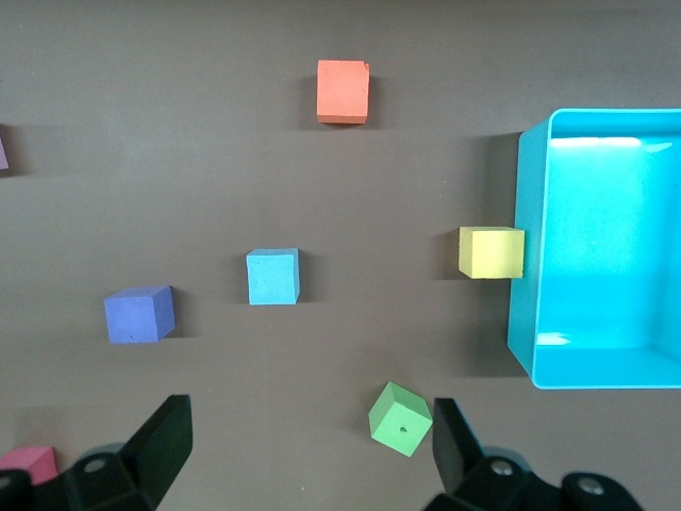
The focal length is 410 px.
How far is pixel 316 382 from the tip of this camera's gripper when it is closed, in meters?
0.448

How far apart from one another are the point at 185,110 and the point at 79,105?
140mm

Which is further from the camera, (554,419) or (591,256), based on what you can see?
(554,419)

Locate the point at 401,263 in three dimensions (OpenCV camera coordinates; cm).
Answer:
(8.0, 0.9, 56.6)

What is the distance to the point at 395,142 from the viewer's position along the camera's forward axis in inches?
21.24

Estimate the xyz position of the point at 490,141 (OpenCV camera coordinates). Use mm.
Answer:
(193, -153, 539)

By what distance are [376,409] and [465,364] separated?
143 mm

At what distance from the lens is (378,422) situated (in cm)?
55.1

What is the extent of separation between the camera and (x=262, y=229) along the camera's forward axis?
55.8 centimetres

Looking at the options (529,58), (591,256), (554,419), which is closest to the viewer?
(529,58)

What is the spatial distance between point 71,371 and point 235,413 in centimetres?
24.5

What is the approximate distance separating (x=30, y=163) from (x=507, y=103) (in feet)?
2.084

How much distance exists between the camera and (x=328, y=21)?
1.694 feet

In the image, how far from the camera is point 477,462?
0.111m

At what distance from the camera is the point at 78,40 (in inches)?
20.47

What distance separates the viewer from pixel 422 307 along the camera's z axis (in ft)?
1.889

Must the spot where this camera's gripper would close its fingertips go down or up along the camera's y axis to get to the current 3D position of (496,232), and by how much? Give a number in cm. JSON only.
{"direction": "up", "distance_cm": 9.0}

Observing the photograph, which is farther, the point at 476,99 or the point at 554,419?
the point at 554,419

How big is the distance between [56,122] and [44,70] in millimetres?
65

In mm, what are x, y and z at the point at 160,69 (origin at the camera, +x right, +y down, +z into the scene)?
(-235, -241, 525)

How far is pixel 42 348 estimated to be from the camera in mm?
586

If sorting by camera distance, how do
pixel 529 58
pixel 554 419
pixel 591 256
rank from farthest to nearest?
1. pixel 554 419
2. pixel 591 256
3. pixel 529 58

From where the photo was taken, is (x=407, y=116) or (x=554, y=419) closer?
(x=407, y=116)

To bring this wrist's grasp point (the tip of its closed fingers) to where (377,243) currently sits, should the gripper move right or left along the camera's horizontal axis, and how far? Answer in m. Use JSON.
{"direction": "right", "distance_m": 0.057}

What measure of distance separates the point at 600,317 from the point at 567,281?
0.241 ft

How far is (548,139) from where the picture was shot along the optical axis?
0.443m

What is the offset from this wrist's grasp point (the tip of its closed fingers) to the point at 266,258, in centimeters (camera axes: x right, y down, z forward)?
(-8.3, -5.9, 34.1)
